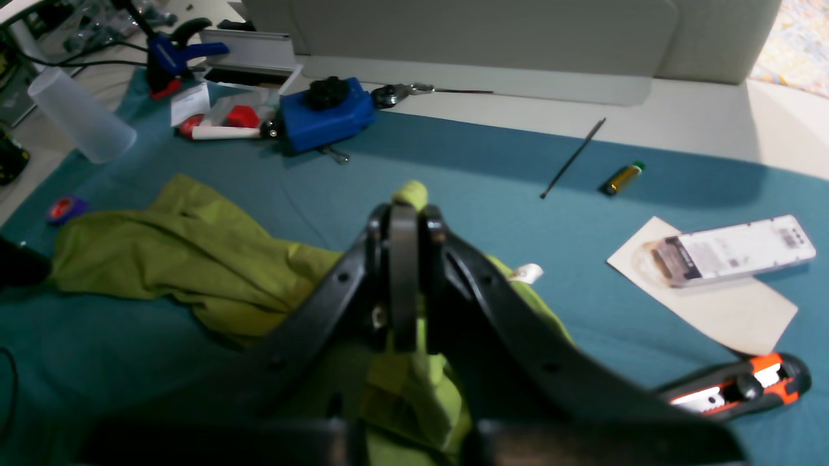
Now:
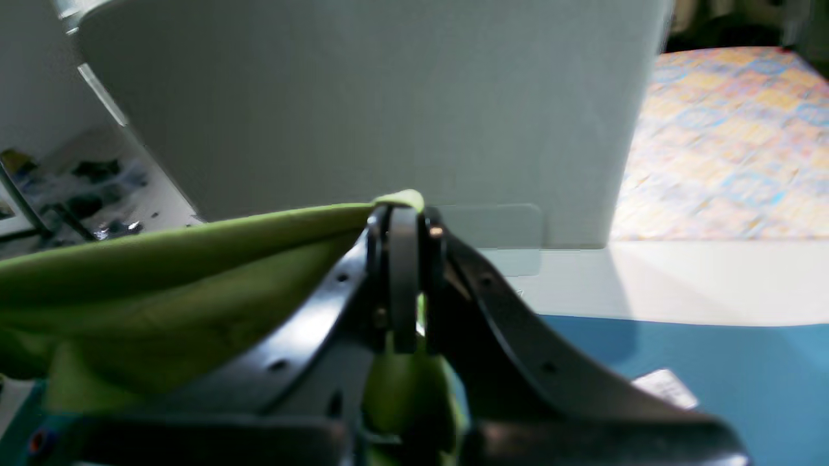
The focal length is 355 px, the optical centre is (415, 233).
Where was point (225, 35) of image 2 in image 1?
out of view
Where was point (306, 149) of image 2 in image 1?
out of view
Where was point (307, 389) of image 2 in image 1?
on the gripper
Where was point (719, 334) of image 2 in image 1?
out of view
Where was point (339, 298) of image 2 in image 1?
on the gripper
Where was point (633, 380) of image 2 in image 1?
[745, 228]
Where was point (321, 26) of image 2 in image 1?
out of view
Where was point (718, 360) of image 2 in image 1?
out of view
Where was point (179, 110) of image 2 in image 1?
out of view
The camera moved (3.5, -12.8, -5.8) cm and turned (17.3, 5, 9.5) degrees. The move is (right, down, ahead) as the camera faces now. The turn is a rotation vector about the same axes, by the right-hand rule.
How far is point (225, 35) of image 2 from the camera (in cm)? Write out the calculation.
Same point in image 1: out of view, so can't triangulate
Depth ≈ 44.5 cm
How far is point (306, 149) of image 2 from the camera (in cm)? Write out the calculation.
Same point in image 1: out of view, so can't triangulate
Depth ≈ 55.2 cm
